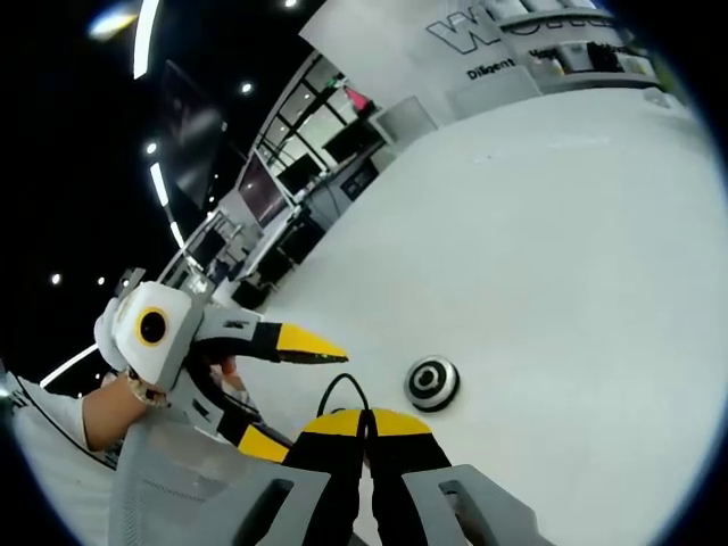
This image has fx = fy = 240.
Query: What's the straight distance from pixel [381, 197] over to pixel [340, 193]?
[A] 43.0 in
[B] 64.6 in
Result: [B] 64.6 in
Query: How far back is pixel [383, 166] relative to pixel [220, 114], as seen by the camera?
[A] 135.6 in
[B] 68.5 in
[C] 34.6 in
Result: [B] 68.5 in
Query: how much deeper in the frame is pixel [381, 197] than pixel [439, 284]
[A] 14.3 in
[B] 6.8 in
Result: [A] 14.3 in
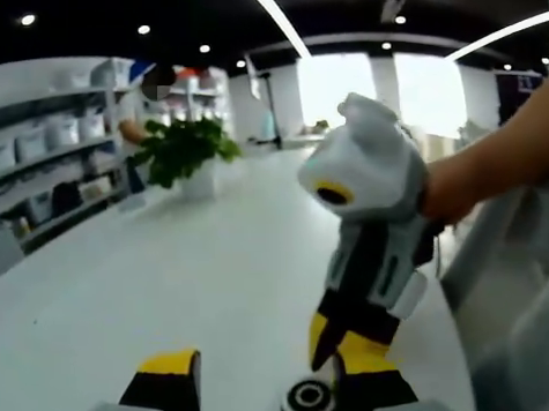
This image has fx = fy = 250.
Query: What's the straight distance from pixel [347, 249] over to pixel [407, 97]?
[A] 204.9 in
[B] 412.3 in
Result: [A] 204.9 in
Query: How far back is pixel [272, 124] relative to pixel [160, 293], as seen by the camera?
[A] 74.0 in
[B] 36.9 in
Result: [A] 74.0 in
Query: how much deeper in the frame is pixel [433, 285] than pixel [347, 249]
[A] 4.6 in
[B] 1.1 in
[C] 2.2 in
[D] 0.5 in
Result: [C] 2.2 in
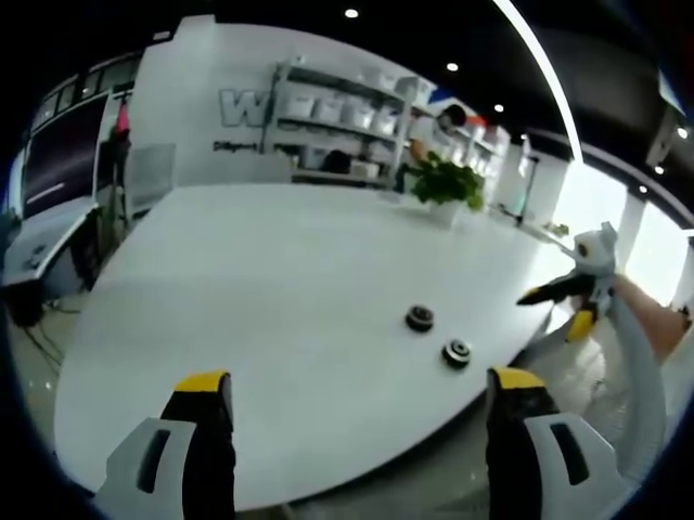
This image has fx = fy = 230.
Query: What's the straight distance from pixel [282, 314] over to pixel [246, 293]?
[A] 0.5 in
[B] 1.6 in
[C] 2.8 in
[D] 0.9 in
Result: [C] 2.8 in
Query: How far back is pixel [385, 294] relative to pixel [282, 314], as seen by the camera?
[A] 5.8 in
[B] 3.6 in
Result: [B] 3.6 in
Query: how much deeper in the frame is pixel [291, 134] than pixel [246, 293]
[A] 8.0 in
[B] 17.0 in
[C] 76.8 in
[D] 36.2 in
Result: [C] 76.8 in
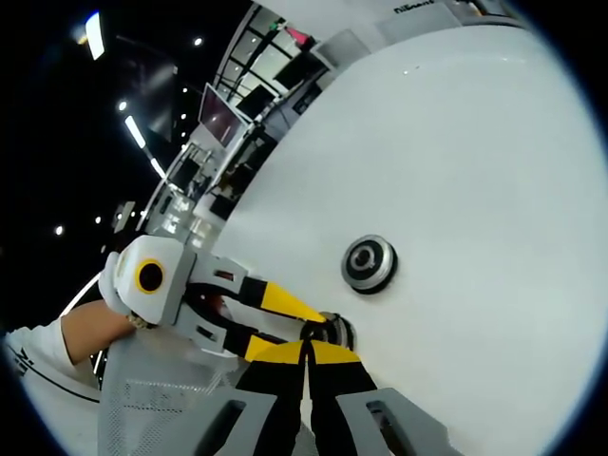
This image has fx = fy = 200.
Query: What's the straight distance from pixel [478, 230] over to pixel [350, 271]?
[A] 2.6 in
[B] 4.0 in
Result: [B] 4.0 in
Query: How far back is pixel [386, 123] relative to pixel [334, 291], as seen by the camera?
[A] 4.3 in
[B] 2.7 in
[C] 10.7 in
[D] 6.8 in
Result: [B] 2.7 in
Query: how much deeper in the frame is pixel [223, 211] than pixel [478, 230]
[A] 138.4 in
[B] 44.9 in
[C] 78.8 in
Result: [A] 138.4 in
